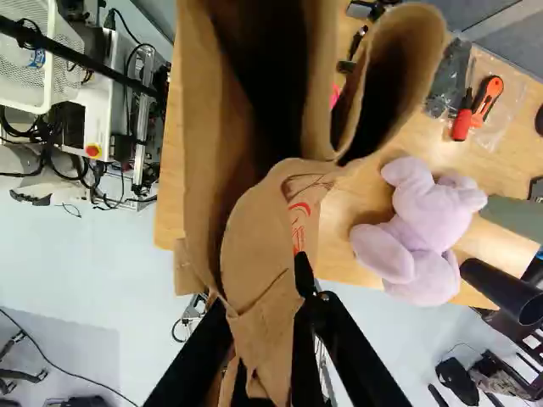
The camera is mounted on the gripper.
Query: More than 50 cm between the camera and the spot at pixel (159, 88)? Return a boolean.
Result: True
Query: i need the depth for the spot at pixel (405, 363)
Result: Looks like 167 cm.
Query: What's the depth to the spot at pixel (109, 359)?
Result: Looks like 145 cm.
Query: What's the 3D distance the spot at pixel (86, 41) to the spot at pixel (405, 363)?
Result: My estimate is 256 cm.
